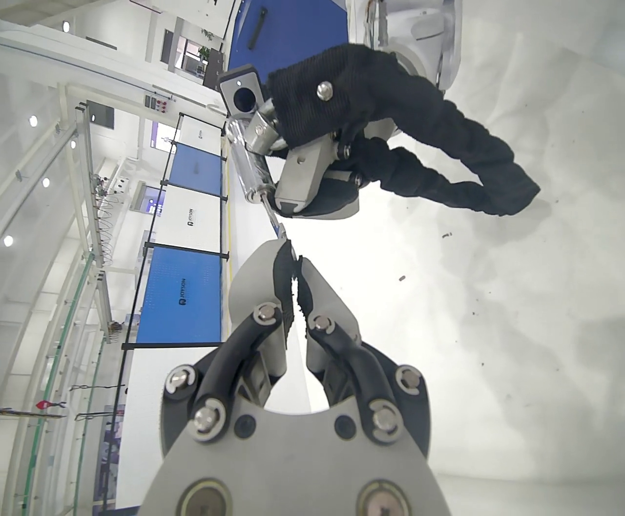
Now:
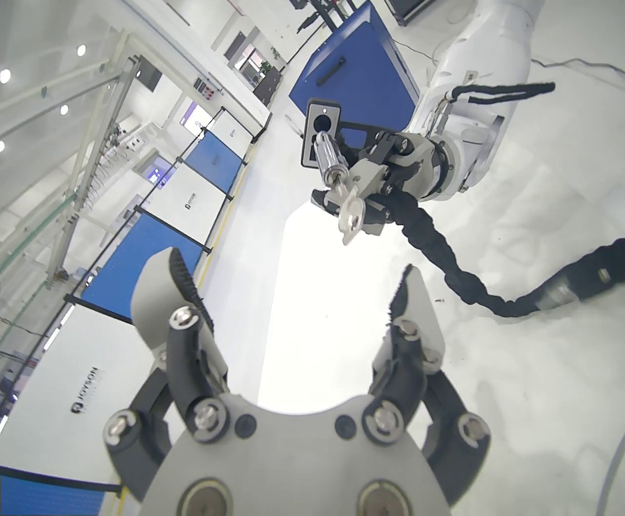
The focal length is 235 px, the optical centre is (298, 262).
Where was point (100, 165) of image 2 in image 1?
[100, 219]
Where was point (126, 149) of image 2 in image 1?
[115, 194]
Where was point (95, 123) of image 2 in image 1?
[78, 182]
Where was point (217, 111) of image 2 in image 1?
[177, 119]
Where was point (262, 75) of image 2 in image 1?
[205, 62]
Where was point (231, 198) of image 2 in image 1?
[226, 198]
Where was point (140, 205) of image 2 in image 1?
[149, 239]
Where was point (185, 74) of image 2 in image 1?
[133, 98]
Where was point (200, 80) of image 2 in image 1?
[148, 97]
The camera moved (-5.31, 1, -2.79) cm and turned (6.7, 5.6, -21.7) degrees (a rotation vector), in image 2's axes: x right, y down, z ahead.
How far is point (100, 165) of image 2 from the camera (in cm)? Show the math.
In image 1: (100, 219)
Lens distortion: too large to triangulate
Depth ≈ 492.0 cm
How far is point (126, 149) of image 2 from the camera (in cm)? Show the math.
In image 1: (115, 194)
Lens distortion: too large to triangulate
Depth ≈ 528.7 cm
